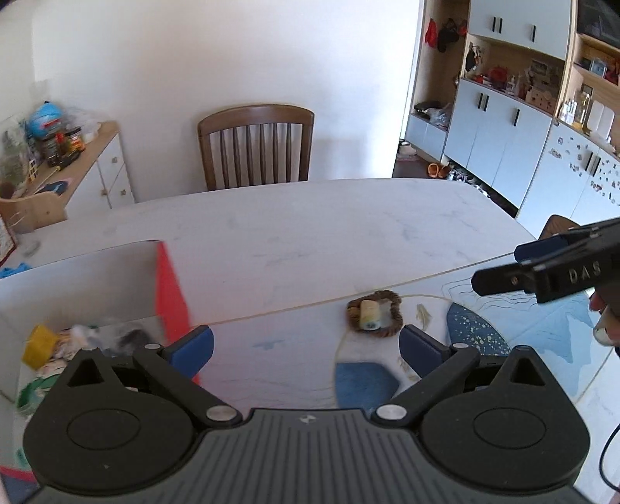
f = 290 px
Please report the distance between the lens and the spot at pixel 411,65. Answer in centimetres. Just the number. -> 108.2
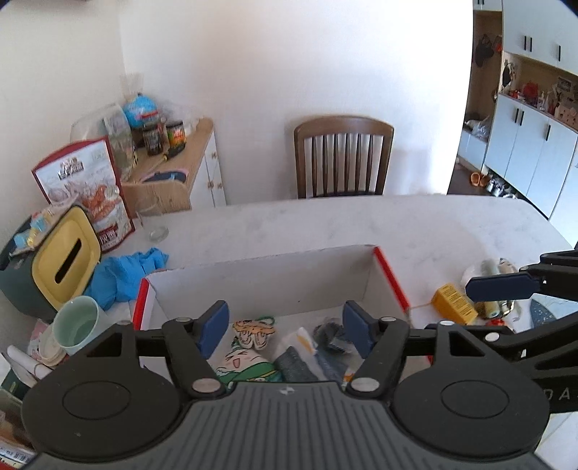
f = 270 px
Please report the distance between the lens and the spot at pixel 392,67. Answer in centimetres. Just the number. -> 95.8
